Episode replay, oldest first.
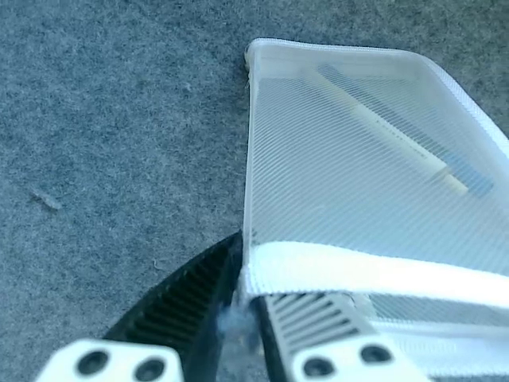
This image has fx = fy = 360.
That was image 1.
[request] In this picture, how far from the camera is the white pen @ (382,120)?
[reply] 23.8 cm
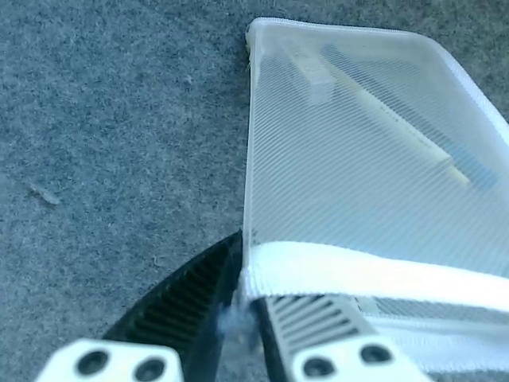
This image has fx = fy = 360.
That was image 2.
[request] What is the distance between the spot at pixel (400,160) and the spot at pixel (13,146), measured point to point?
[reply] 26.1 cm
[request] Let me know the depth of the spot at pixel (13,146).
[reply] 25.8 cm
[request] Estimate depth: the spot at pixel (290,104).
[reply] 23.2 cm
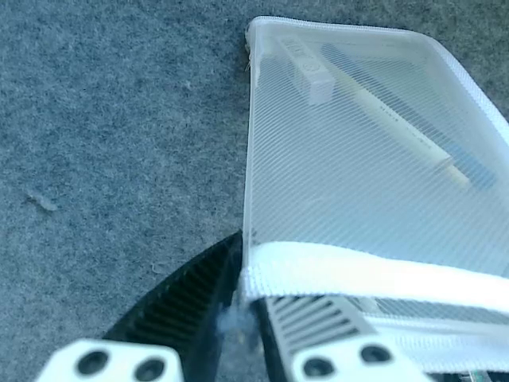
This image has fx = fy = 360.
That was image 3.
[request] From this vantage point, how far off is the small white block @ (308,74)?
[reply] 23.4 cm
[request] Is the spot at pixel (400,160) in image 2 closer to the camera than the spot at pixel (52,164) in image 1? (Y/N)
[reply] Y
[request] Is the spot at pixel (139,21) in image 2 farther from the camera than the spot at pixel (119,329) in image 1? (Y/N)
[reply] Y
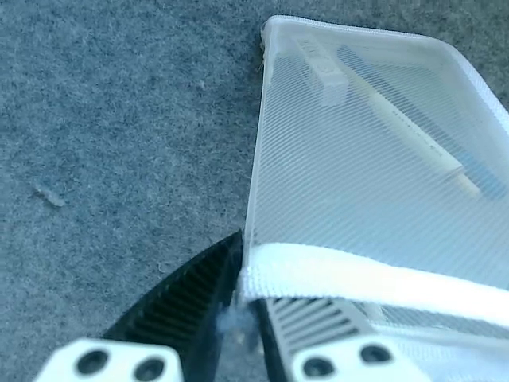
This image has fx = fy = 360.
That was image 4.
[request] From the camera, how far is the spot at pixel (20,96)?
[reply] 25.3 cm
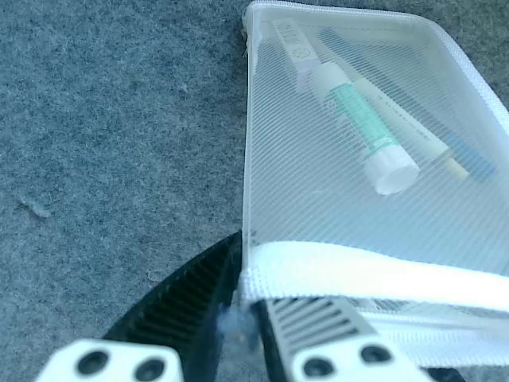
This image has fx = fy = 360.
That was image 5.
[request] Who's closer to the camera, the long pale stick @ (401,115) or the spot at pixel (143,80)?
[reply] the long pale stick @ (401,115)
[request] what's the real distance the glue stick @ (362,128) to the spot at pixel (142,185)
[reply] 14.9 cm
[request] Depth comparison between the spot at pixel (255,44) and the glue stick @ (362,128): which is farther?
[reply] the spot at pixel (255,44)
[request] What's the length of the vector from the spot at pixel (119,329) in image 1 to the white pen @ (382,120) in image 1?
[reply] 20.7 cm
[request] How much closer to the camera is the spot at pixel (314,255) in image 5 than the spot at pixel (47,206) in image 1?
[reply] 14.9 cm
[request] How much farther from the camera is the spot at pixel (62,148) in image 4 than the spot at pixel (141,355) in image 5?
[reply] 18.0 cm
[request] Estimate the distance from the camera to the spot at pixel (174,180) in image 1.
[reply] 26.1 cm
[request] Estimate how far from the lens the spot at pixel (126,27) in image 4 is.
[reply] 25.0 cm
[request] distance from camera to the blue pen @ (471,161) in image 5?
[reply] 18.7 cm
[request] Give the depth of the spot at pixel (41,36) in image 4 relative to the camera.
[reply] 25.2 cm
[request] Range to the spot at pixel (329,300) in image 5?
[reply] 9.7 cm
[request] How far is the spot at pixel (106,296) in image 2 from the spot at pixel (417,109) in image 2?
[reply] 25.0 cm
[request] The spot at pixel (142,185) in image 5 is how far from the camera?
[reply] 24.7 cm
